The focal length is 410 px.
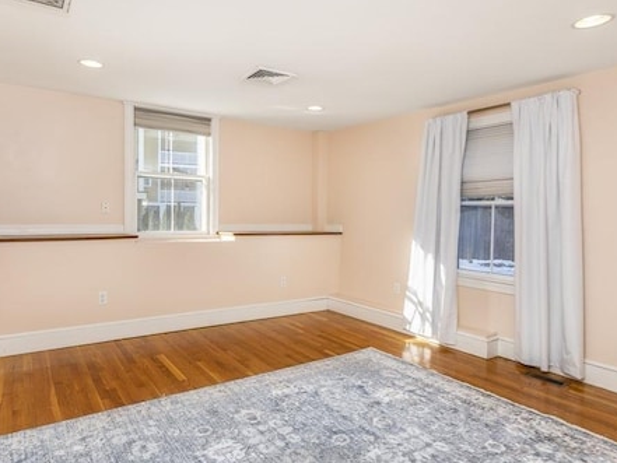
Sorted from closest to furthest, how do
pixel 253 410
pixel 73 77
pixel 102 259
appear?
pixel 253 410, pixel 73 77, pixel 102 259

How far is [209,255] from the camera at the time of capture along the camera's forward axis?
14.9ft

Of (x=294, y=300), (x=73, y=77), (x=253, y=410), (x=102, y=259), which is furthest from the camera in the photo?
(x=294, y=300)

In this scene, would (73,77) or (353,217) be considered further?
(353,217)

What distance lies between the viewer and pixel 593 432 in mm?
2625

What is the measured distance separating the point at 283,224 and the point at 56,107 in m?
2.89

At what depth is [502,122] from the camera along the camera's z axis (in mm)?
3827

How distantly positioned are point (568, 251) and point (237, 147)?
346 cm

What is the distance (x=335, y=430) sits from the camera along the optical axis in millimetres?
2521

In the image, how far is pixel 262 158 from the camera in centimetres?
515

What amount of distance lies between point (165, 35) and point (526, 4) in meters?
2.04

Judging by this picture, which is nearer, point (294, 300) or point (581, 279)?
point (581, 279)

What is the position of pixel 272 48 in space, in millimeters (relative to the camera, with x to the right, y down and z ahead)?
(-247, -1225, 2678)

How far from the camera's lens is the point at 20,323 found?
3.50m

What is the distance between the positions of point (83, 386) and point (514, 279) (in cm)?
357

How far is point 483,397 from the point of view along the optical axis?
3.02m

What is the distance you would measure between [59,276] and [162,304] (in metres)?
1.03

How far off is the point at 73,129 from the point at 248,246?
2.21 metres

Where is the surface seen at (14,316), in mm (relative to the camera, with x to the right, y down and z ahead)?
(-2555, 738, 3470)

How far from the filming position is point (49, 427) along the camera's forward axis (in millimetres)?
2387

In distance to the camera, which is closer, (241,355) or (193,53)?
(193,53)

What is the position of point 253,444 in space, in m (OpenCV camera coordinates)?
(-0.31, 1.16, 2.33)

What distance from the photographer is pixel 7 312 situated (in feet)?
11.3
